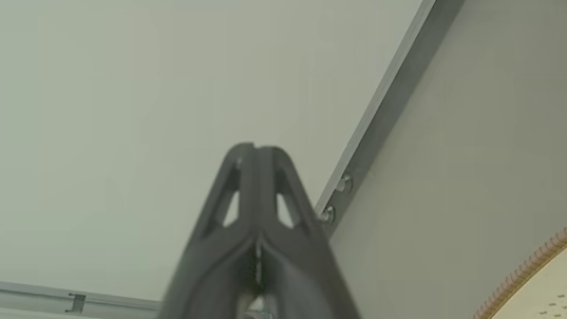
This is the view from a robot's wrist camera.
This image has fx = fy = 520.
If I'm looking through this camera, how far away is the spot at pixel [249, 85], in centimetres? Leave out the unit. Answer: 84.1
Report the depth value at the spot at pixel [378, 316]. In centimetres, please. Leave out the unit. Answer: 90.3
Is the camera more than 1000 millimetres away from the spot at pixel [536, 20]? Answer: no
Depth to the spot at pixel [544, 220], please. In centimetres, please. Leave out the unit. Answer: 63.0
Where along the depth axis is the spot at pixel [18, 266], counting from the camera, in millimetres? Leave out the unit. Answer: 994
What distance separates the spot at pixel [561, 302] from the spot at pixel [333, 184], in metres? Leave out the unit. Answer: 0.551
